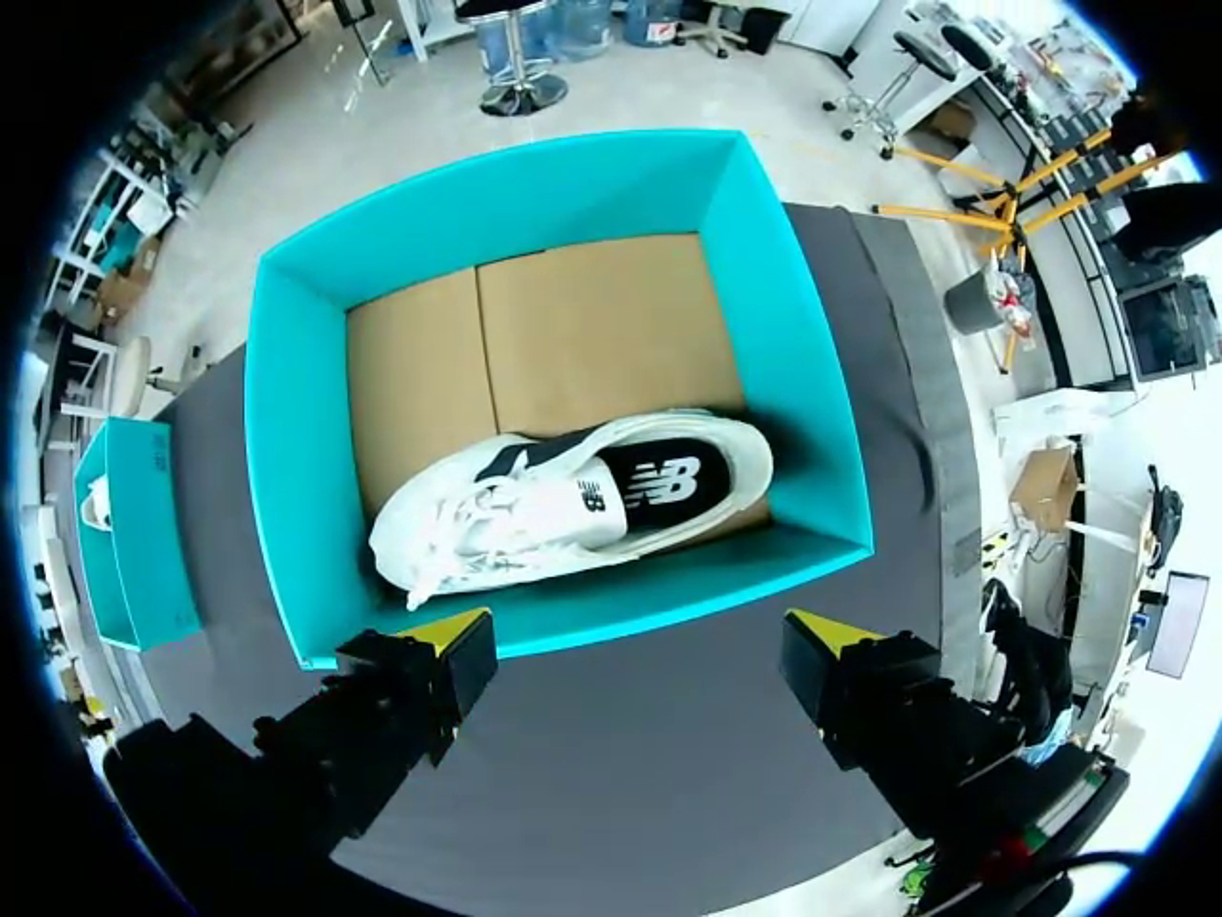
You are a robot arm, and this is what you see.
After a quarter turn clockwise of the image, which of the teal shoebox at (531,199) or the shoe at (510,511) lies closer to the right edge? the teal shoebox
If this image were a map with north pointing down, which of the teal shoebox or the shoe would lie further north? the shoe
